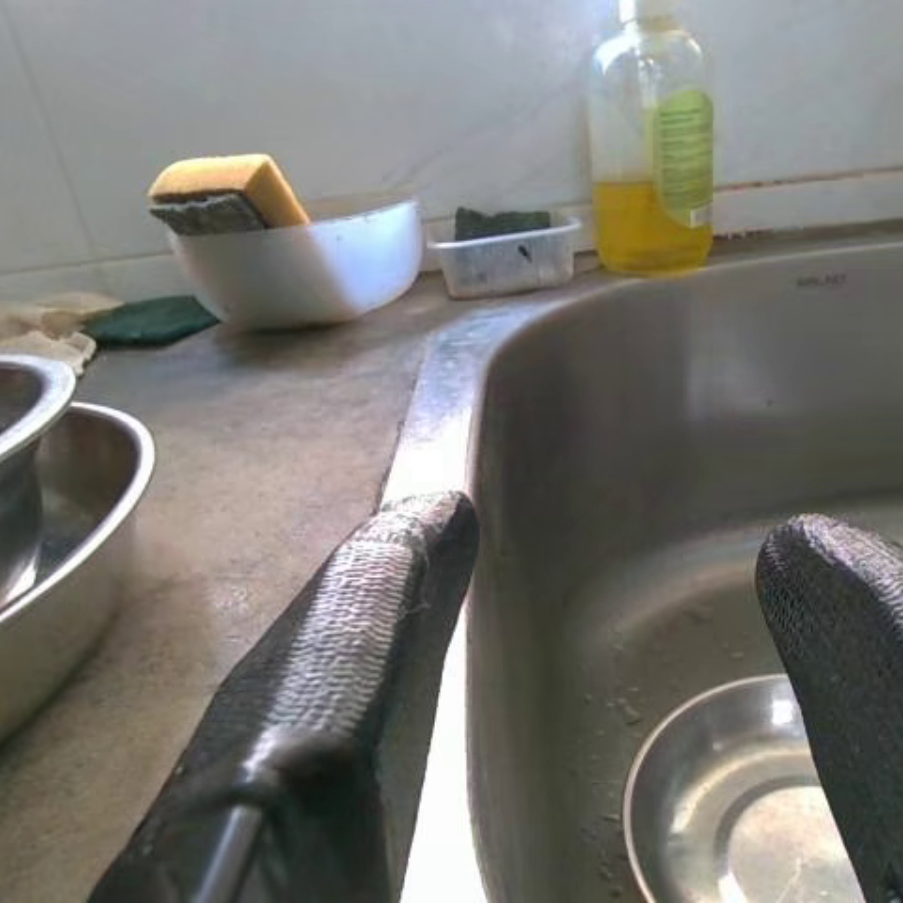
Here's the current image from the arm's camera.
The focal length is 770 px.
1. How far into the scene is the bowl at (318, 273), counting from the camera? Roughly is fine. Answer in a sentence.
Seen from the camera, the bowl at (318, 273) lies at a depth of 38 cm.
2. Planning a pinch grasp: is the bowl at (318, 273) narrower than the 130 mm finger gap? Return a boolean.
True
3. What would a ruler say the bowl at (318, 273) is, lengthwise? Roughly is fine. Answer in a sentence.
The estimated length of the bowl at (318, 273) is 12 cm.
